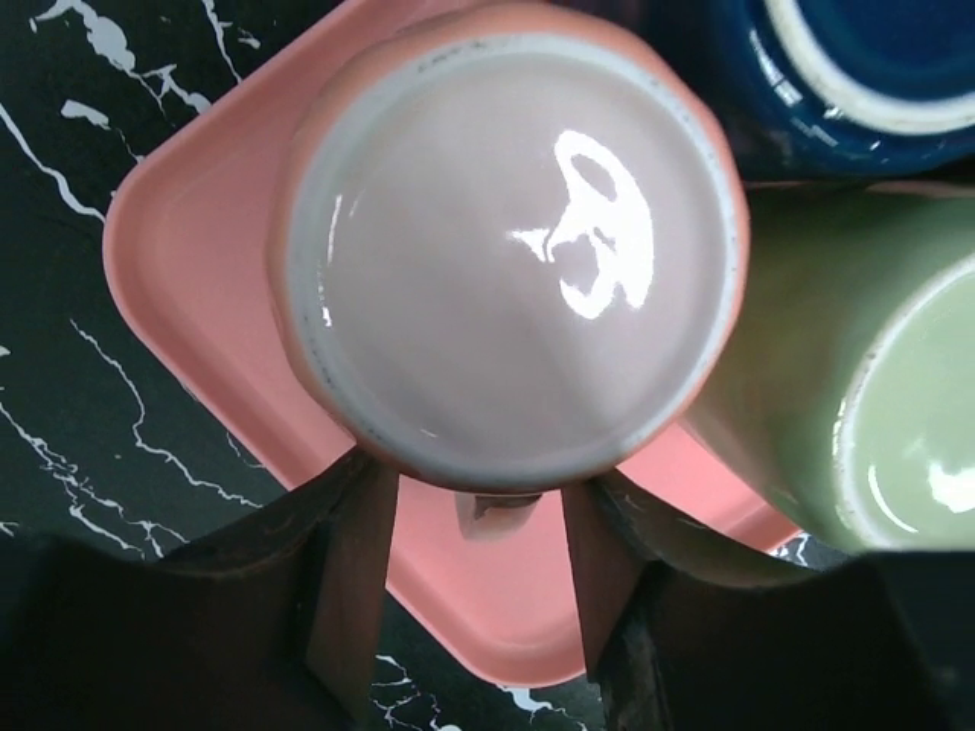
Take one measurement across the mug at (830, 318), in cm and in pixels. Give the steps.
Actual size ≈ 7.7 cm
Edges: (830, 189), (830, 542)
Size in pixels = 542 - 189 = 353 px
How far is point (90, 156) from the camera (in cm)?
15.8
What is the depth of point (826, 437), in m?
0.11
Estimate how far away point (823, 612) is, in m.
0.04
